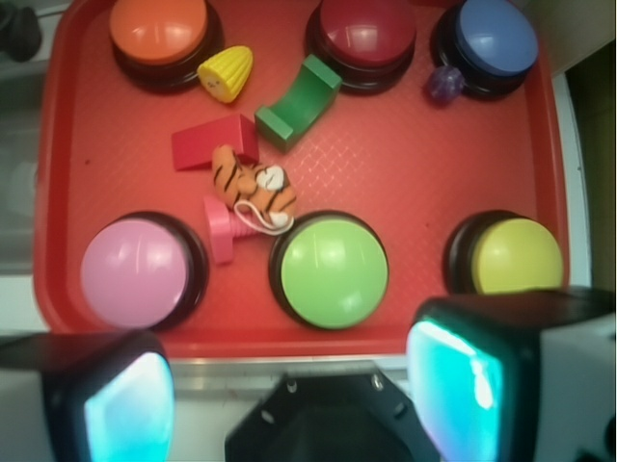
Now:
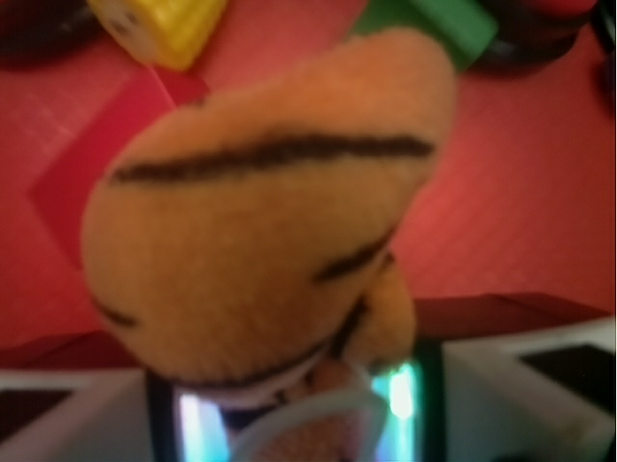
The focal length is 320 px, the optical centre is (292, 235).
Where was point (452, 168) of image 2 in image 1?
[344, 135]
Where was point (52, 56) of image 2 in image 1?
[178, 92]
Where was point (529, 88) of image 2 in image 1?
[383, 99]
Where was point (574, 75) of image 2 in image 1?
[410, 90]
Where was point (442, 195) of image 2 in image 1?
[339, 147]
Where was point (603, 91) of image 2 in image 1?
[430, 96]
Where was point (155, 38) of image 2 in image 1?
[224, 87]
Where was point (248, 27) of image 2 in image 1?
[256, 81]
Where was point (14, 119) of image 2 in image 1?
[161, 116]
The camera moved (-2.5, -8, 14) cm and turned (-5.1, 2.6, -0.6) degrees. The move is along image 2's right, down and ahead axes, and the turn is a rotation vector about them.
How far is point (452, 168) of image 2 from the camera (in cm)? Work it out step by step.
In image 1: (344, 135)
Lens distortion: small
With the camera's turn undone = (344, 135) rotated by (5.1, -2.6, 0.6) degrees = (332, 104)
Shift in x = 332 - 452 = -120 px
Pixels from centre = 332 - 292 = 40 px
Depth = (focal length * move right - pixels from centre * move ahead) / shift = (320 * (-2.5) - 40 * 14) / (-120) = (-800 - 560) / (-120) = -1360 / (-120) = 11.3 cm
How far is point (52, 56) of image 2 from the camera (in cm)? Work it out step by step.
In image 1: (178, 92)
Lens distortion: too large to triangulate
Depth: about 9.1 cm
